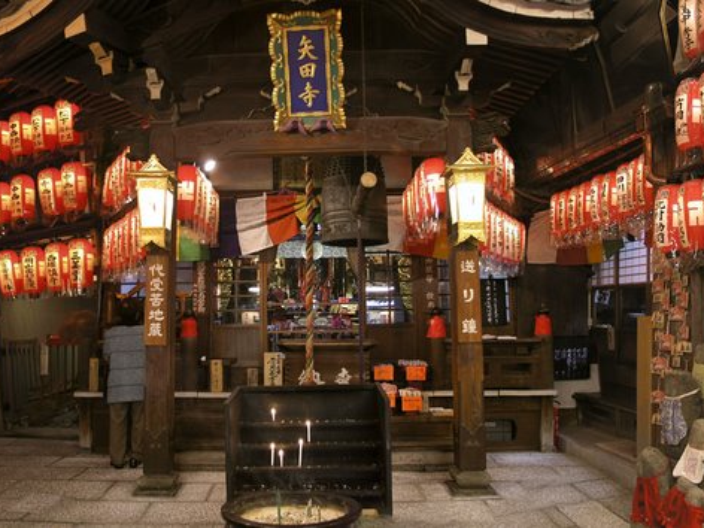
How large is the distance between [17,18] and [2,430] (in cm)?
913

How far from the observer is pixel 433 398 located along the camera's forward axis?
41.5 feet

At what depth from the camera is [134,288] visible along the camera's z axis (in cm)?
1512

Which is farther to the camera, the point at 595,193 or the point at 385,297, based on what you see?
the point at 385,297

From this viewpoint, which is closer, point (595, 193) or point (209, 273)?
point (595, 193)

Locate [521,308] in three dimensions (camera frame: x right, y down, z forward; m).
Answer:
(3.07, 0.80, 15.07)

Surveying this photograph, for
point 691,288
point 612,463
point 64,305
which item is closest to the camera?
point 691,288

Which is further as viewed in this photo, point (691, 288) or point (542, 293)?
point (542, 293)

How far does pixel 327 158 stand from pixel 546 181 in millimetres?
3974

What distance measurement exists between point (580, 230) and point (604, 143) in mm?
1307

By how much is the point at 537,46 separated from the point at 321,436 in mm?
5291

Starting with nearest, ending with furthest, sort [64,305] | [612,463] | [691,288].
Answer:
[691,288] < [612,463] < [64,305]

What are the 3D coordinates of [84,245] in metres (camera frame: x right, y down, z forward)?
(-5.21, -0.36, 15.50)

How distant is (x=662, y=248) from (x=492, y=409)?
5228mm

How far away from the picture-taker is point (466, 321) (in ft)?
34.0

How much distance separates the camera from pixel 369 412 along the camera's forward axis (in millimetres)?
9475

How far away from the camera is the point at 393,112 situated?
1132cm

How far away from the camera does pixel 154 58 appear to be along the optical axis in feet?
31.9

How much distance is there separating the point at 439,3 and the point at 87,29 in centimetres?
419

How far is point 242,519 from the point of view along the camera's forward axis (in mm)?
5787

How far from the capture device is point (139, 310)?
1459 cm

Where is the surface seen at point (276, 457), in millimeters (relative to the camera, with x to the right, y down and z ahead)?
(-842, 2140, 8973)

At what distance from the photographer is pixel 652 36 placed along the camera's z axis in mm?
10894
